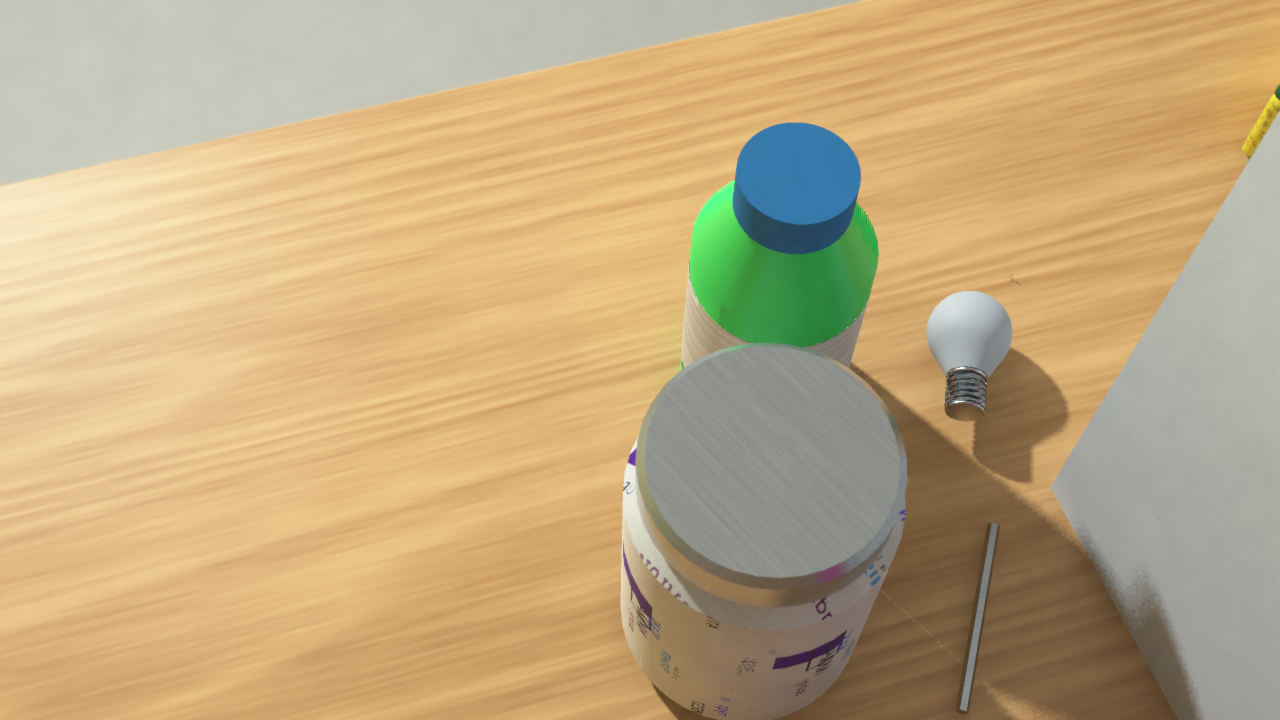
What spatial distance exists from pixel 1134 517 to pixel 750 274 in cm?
12.1

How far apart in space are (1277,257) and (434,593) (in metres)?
0.237

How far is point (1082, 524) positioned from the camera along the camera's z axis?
437mm

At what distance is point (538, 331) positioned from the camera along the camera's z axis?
47.3 centimetres

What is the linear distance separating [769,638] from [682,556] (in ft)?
0.107

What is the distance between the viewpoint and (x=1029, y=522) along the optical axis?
1.462ft

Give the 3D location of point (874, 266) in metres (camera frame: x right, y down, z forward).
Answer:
(0.060, -0.024, 0.397)

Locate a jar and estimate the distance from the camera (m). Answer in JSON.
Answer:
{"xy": [757, 528], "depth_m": 0.335}

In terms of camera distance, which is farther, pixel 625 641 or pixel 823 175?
pixel 625 641

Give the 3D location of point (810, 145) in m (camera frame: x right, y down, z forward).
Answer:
(0.041, -0.052, 0.376)

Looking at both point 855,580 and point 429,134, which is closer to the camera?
point 855,580

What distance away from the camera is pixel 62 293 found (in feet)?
1.563

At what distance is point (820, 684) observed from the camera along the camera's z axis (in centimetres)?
40.0

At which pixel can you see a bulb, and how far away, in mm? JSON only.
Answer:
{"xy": [968, 348], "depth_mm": 449}

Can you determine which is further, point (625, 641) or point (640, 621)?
point (625, 641)

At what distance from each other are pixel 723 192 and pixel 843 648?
0.389 ft

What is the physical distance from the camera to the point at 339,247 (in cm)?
48.6

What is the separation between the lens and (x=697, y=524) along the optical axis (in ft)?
1.099

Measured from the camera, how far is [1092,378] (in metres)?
0.469
